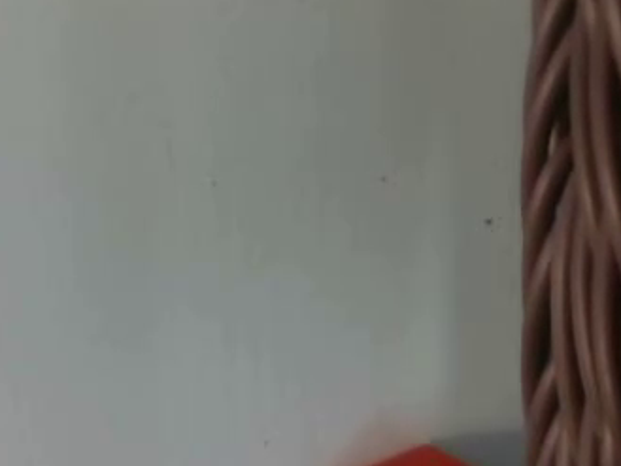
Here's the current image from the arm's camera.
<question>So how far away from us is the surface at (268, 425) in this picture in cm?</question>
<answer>24.0cm</answer>
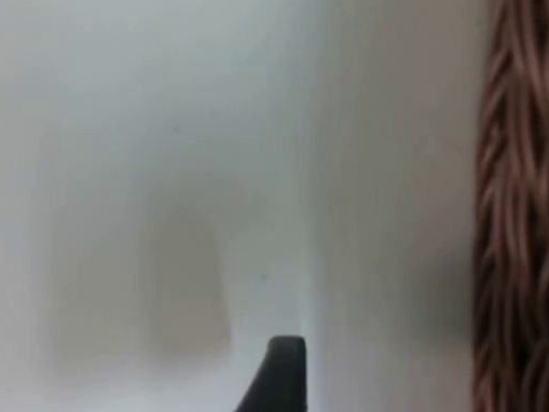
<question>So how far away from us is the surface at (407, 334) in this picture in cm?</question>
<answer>16.2cm</answer>
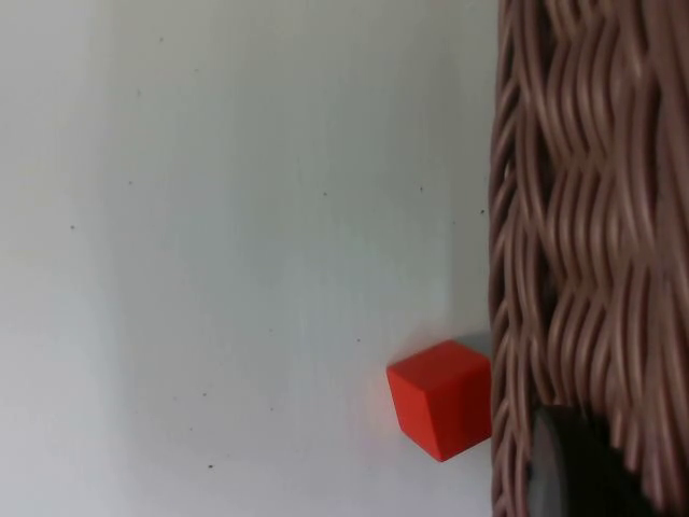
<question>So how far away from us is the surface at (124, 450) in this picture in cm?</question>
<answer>21.6cm</answer>
